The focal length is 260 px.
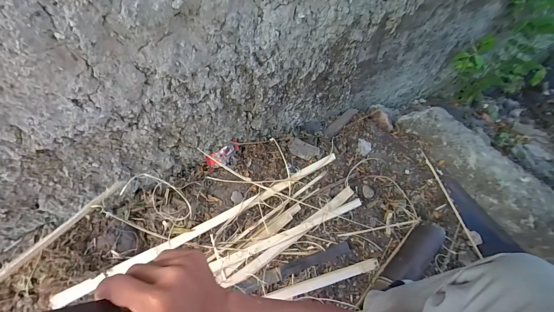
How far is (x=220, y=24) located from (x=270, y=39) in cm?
13.2

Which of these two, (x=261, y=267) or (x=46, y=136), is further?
(x=261, y=267)

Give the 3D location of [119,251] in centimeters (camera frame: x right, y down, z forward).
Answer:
(-42.6, 25.6, 71.2)

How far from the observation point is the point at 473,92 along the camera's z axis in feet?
5.446

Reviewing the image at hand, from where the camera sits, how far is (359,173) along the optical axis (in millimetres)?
957

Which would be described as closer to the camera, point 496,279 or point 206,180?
point 496,279

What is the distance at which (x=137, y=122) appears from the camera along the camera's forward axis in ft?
2.154

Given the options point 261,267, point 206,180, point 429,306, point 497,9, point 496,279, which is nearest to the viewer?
point 496,279

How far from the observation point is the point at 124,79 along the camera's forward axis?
0.562 m

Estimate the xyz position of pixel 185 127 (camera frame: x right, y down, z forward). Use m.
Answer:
(-0.257, -0.081, 0.736)

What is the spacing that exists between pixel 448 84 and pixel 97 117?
74.32 inches

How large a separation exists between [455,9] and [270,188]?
3.448 feet

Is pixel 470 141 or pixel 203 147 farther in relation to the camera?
pixel 470 141

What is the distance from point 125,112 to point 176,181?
0.874 feet

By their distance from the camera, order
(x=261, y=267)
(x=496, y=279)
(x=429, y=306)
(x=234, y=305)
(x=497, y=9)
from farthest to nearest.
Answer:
(x=497, y=9) > (x=261, y=267) > (x=429, y=306) > (x=496, y=279) > (x=234, y=305)

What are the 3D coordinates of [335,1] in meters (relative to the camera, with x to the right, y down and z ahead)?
(0.153, -0.405, 0.688)

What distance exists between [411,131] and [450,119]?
7.62 inches

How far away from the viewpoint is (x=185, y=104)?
68.5 centimetres

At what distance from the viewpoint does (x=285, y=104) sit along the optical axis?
884mm

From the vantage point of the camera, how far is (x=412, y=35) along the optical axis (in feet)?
3.353

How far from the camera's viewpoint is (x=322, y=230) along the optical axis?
832mm

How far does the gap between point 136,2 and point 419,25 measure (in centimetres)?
98.6

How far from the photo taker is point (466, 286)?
34.9 cm
